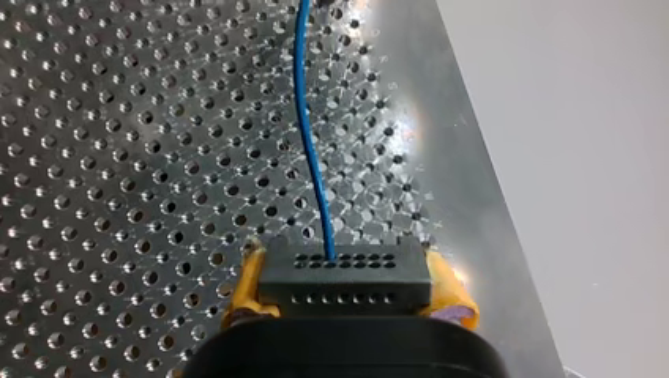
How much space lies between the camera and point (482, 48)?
0.338 m

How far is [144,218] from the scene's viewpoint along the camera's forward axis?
0.296 metres

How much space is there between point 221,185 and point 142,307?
8.8 cm

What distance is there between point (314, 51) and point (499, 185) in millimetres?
155

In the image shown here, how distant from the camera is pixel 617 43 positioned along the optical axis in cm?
34.9

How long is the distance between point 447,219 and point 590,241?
0.101m

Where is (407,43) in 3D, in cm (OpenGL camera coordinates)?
(5.0, 11.1, -33.1)

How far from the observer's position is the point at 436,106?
326 mm

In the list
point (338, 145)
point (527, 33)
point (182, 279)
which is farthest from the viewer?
point (527, 33)

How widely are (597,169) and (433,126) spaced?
119mm

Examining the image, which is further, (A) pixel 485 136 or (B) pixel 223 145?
(A) pixel 485 136

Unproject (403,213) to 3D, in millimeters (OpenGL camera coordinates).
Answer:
(44, -7, -311)

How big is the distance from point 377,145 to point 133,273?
0.572 feet

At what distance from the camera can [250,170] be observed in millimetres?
307

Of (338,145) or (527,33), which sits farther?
(527,33)

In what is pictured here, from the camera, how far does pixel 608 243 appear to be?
324 millimetres

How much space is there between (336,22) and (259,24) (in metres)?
0.053

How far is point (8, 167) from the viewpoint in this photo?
0.294 m

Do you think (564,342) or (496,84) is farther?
(496,84)

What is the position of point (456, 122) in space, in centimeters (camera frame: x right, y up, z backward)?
(8.2, 5.5, -32.5)

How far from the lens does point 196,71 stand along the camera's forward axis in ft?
1.035

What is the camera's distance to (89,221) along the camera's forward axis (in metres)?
0.293

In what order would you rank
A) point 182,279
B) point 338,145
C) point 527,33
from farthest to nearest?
point 527,33
point 338,145
point 182,279
